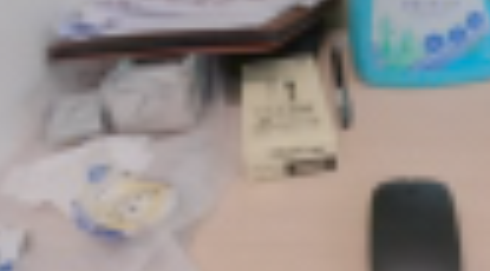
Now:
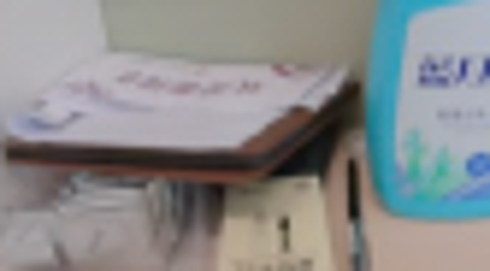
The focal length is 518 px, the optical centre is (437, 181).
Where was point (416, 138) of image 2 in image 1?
[387, 22]
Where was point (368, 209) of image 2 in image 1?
[350, 81]
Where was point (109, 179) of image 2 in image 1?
[148, 62]
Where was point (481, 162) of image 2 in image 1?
[435, 40]
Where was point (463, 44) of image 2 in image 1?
out of view
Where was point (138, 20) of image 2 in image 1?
out of view
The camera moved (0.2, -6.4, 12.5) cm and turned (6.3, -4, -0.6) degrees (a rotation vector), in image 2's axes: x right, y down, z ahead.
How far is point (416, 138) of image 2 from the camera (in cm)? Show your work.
In image 1: (387, 22)
Lens distortion: too large to triangulate
Depth by eye ≈ 34.2 cm
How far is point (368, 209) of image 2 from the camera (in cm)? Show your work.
In image 1: (350, 81)
Lens distortion: small
Without the rotation = (350, 81) rotated by (-6.3, 4, 0.6) degrees = (389, 139)
Parallax in y = 139 - 209 = -70 px
Pixels from centre = 139 - 181 = -42 px
Depth = (focal length · move down - pixels from centre · move ahead) / parallax = (518 · (-6.4) - (-42) · 12.5) / (-70) = (-3315.2 - (-525)) / (-70) = -2790.2 / (-70) = 39.9 cm
